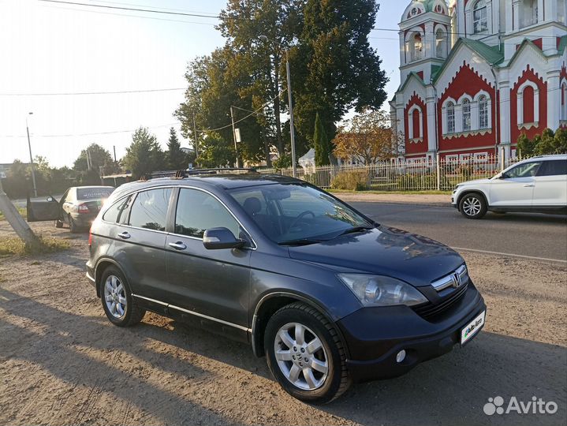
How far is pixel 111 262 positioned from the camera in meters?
4.84

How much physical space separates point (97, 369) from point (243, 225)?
73.9 inches

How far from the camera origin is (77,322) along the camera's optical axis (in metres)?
5.22

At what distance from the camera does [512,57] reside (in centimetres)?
3209

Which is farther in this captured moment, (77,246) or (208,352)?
(77,246)

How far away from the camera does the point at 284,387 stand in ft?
10.7

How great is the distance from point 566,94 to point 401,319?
36135 millimetres

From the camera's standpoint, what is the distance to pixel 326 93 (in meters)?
39.3

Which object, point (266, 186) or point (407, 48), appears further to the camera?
point (407, 48)

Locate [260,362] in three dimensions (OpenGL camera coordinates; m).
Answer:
(-0.20, -1.31, -3.87)

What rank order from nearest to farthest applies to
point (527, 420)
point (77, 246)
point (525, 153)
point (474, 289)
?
point (527, 420) → point (474, 289) → point (77, 246) → point (525, 153)

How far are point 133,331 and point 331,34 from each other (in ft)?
120

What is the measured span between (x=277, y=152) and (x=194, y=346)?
45651mm

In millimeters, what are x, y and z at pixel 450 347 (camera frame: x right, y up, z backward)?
(1153, -927, -3033)

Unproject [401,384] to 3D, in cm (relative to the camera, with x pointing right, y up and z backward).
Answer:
(91, -131, -337)

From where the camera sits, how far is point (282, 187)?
4.44 metres

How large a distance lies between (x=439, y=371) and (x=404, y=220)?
968 cm

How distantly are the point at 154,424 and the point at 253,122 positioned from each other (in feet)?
153

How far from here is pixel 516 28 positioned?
1282 inches

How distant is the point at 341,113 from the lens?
40875 mm

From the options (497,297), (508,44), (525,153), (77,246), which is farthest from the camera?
(508,44)

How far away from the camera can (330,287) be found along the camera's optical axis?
299 centimetres

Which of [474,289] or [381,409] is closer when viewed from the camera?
[381,409]
